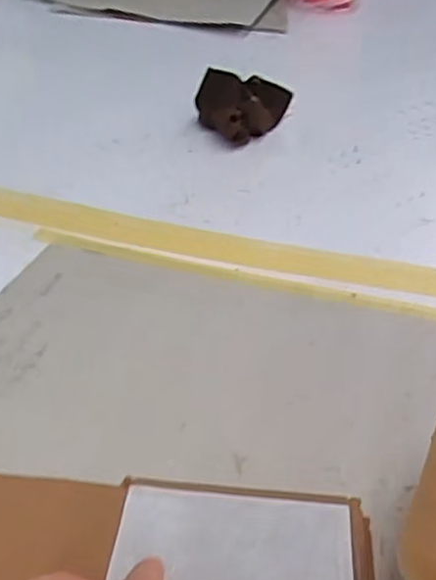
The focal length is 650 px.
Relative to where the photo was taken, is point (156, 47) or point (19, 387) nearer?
point (19, 387)

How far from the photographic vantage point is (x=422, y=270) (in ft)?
1.636

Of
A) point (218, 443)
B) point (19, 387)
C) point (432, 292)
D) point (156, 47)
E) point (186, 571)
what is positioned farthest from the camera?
point (156, 47)

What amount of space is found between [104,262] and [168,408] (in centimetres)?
16.4

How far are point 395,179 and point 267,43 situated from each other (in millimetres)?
499

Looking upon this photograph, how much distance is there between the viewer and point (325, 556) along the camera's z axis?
11.65 inches

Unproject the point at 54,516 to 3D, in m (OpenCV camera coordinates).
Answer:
(-0.079, 0.109, 0.315)

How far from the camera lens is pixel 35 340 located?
0.420 meters

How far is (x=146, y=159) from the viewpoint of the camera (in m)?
0.640

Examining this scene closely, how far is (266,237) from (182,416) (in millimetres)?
217

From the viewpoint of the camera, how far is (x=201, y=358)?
41.0cm

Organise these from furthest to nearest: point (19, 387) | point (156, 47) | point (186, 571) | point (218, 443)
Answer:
point (156, 47), point (19, 387), point (218, 443), point (186, 571)

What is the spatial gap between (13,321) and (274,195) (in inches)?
10.42

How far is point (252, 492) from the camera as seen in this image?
0.330 metres

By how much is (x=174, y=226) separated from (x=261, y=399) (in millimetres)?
207

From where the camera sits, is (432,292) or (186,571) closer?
(186,571)

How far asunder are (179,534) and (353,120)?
3.073 ft

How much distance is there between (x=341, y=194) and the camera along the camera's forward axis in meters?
0.610

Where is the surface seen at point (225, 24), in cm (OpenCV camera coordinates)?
(1.2, -38.8, 97.4)

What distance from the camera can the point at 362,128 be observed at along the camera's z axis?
1.108 m

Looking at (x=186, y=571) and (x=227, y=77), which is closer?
(x=186, y=571)

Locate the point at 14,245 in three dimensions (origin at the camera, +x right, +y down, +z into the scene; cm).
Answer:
(-15.8, -3.4, 51.8)

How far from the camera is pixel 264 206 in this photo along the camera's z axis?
0.576 meters
